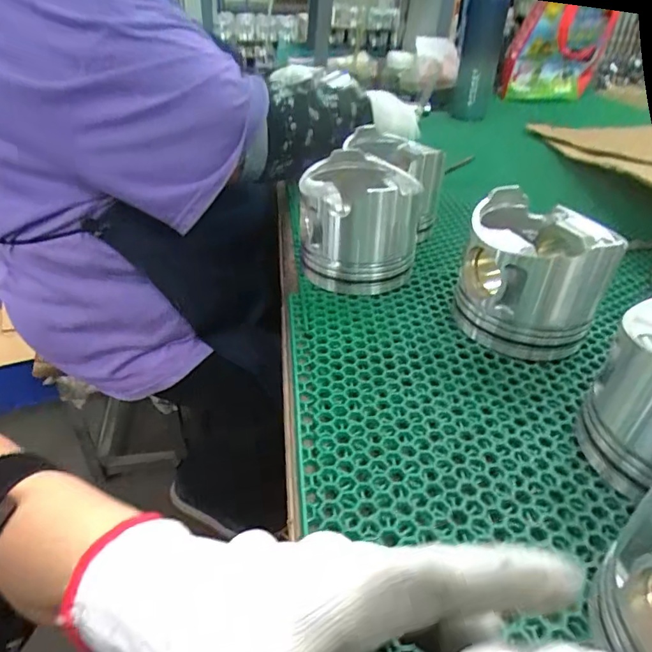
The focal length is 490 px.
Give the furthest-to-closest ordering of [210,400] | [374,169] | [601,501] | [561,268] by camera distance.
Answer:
[210,400] → [374,169] → [561,268] → [601,501]

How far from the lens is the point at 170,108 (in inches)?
19.64

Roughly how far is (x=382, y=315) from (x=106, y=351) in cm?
46.9

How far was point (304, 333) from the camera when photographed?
0.418 m

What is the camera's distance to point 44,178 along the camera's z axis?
0.574 meters

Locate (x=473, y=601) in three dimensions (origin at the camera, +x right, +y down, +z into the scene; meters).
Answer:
(0.046, 0.086, 0.154)

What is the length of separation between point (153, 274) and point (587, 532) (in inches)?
22.44

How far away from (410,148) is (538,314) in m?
0.280

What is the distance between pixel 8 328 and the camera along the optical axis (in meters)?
1.216

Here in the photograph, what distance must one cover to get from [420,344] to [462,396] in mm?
60

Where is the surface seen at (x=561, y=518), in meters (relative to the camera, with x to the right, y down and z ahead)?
(0.135, 0.111, 0.284)

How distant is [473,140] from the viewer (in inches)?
42.93

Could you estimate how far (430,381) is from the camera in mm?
373

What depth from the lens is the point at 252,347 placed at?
0.745m

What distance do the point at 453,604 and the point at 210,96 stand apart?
52.5 cm

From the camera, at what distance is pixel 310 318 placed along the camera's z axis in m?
0.430

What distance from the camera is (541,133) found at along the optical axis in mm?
925

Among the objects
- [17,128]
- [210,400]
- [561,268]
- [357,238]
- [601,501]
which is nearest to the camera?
[601,501]

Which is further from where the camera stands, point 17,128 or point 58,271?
point 58,271

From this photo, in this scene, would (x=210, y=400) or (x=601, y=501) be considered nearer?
(x=601, y=501)

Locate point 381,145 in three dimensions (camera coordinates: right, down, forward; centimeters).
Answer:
(6.5, -20.9, 57.4)

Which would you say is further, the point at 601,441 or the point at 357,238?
the point at 357,238

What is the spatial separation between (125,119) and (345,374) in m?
0.369
